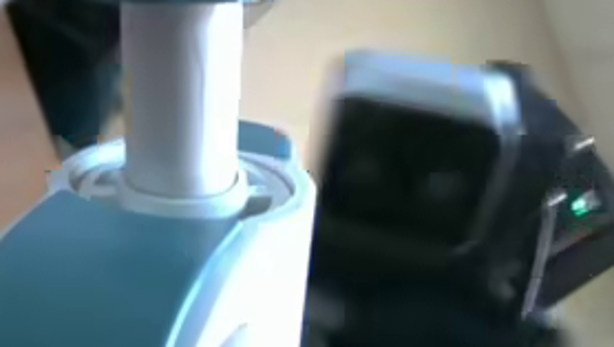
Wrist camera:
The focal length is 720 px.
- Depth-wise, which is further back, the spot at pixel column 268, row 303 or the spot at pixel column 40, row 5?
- The spot at pixel column 40, row 5
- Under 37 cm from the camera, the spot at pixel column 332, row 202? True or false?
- True
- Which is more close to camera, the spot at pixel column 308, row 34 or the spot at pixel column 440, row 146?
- The spot at pixel column 440, row 146
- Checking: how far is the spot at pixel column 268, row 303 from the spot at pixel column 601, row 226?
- Approx. 21.2 cm
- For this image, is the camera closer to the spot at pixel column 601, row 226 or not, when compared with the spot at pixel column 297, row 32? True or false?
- True
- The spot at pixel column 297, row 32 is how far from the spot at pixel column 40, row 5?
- Approx. 354.7 cm
